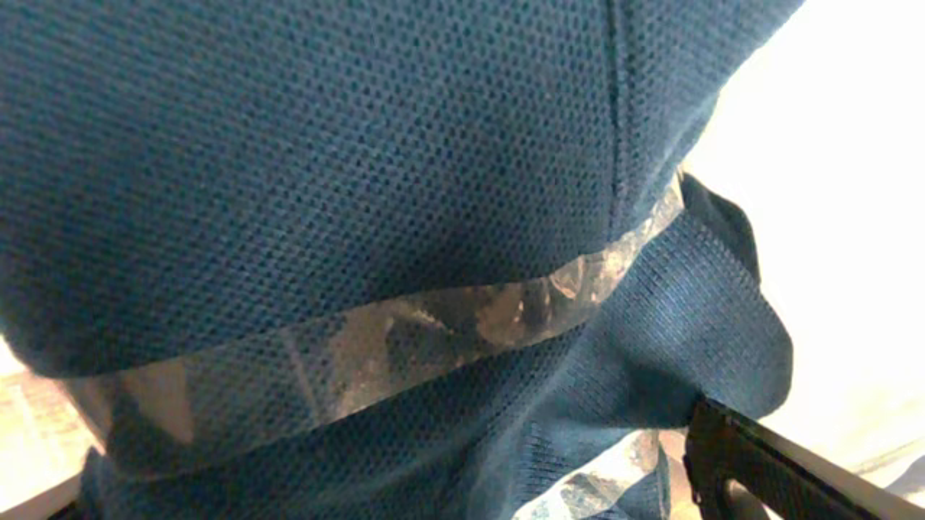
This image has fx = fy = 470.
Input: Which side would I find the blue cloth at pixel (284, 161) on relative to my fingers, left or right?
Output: Left
